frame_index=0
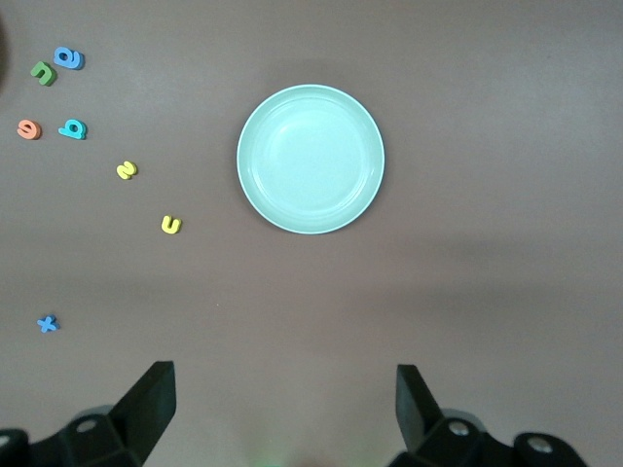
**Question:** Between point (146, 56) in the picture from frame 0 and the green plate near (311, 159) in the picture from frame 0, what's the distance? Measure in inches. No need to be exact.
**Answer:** 10 inches

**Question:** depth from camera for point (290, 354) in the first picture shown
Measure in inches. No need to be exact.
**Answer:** 23 inches

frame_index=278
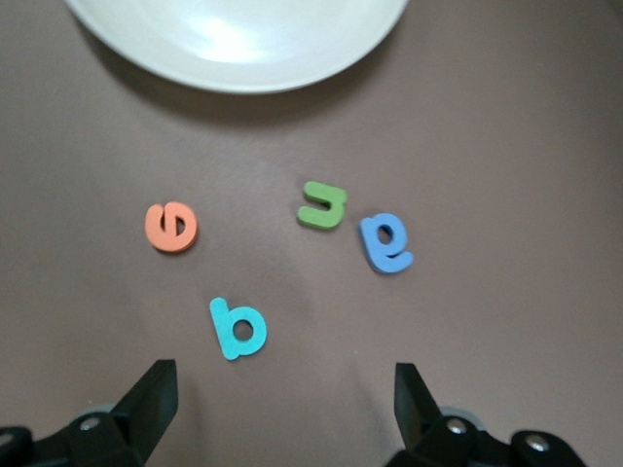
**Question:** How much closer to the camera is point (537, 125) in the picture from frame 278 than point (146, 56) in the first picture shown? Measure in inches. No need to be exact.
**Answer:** 10 inches

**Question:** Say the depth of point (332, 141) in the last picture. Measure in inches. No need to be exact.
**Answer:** 9 inches

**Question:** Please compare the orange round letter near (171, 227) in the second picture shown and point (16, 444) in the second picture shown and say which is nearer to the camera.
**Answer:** point (16, 444) in the second picture shown

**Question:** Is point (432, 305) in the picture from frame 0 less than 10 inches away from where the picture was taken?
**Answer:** no

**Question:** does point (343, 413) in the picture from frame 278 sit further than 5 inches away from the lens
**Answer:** yes

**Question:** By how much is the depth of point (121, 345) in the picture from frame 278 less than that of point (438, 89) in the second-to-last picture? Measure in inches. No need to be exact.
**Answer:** 13 inches

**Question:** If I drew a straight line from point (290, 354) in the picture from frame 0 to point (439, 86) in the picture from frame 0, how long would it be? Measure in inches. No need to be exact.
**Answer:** 18 inches

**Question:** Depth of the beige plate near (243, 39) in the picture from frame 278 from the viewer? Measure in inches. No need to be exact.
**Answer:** 9 inches

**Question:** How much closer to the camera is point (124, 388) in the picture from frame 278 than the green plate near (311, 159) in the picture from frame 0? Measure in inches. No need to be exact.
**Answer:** 13 inches

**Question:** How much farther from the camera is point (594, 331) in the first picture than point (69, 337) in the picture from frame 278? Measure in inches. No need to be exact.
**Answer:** 15 inches

